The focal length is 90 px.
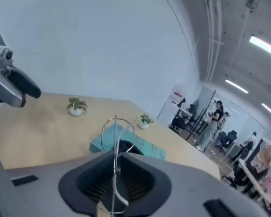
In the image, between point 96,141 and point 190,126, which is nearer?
point 96,141

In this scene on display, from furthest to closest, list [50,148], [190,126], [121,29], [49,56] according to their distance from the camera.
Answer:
1. [190,126]
2. [121,29]
3. [49,56]
4. [50,148]

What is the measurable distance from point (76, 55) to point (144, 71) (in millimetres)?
750

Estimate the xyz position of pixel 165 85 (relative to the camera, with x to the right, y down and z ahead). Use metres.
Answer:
(0.574, -0.424, 1.618)

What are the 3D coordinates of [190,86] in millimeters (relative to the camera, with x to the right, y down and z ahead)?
(2100, -811, 3174)

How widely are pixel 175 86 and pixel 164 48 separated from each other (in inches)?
41.47

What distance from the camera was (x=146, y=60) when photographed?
0.95 m

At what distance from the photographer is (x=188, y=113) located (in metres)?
2.92

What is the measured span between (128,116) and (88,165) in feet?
1.79

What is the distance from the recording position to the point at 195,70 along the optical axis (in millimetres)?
2920

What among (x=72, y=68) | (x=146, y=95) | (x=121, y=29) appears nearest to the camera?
(x=72, y=68)

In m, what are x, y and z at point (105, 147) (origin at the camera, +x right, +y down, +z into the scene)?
(-0.088, 0.118, 0.240)

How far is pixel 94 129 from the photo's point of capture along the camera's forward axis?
0.34 m

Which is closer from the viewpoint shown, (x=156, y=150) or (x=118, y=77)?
(x=156, y=150)

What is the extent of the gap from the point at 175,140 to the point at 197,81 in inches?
179.86

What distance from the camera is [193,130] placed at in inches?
96.20

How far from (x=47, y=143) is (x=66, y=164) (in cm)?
23.6

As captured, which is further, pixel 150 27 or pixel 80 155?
pixel 150 27

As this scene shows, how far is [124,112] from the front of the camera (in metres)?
0.63

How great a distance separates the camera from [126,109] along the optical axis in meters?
0.71

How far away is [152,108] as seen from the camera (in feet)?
5.39

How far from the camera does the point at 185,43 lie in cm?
146.5

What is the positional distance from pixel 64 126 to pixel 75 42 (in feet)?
1.74
